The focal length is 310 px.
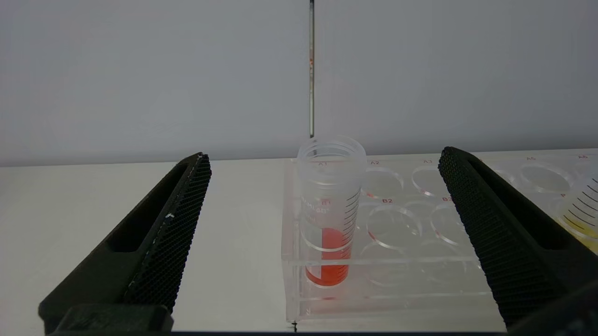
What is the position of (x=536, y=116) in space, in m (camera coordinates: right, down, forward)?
(0.254, -0.060, 0.326)

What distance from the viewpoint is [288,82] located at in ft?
0.948

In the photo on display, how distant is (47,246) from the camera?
0.249 m

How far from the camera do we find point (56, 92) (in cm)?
28.4

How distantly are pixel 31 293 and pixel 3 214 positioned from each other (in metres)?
0.111

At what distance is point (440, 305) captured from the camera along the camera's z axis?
0.668 ft

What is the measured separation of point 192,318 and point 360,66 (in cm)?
24.7

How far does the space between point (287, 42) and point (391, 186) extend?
6.37 inches

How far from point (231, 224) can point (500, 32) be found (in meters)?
0.292

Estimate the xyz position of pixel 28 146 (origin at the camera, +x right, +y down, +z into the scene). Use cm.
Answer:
(-29.1, -2.7, 32.1)

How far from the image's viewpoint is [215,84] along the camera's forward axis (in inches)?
11.31

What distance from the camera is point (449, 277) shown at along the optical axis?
216 mm

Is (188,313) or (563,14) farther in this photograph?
(563,14)

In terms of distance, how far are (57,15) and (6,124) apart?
14.1cm

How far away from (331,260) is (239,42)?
20.3 centimetres

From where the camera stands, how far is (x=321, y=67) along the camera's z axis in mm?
281

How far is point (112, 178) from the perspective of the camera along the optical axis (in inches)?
12.28

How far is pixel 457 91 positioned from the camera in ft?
0.994

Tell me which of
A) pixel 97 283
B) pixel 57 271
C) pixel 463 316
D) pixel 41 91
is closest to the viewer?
pixel 97 283

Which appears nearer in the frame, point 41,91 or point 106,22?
point 106,22

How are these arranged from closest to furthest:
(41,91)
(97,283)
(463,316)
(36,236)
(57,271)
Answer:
1. (97,283)
2. (463,316)
3. (57,271)
4. (36,236)
5. (41,91)

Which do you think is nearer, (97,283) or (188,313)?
(97,283)

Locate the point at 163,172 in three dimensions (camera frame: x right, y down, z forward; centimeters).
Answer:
(-14.4, 0.0, 31.9)
